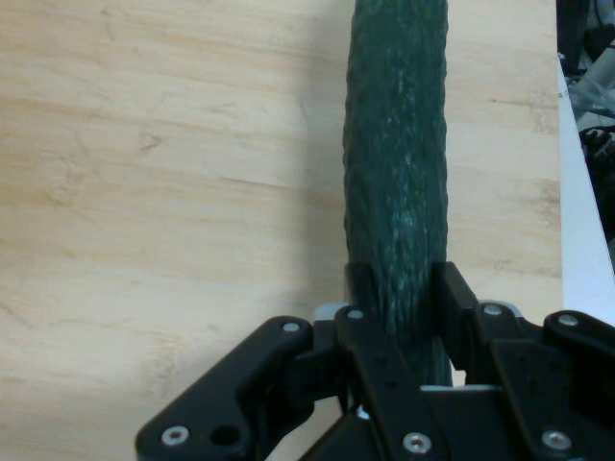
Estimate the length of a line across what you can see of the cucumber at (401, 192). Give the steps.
Actual size ≈ 3.5 cm
Edge pixels: (344, 193), (446, 192)
Size in pixels = sqrt((446 - 344)^2 + (193 - 192)^2) = 102 px
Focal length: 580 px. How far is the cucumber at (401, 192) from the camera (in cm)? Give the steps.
Depth = focal length * actual size / size in pixels = 580 * 3.5 / 102 = 19.9 cm
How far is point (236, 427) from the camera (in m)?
0.11
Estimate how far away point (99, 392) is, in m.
0.23
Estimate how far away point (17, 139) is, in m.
0.27
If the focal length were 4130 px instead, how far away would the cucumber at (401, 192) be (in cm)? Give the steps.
Depth = focal length * actual size / size in pixels = 4130 * 3.5 / 102 = 141.7 cm
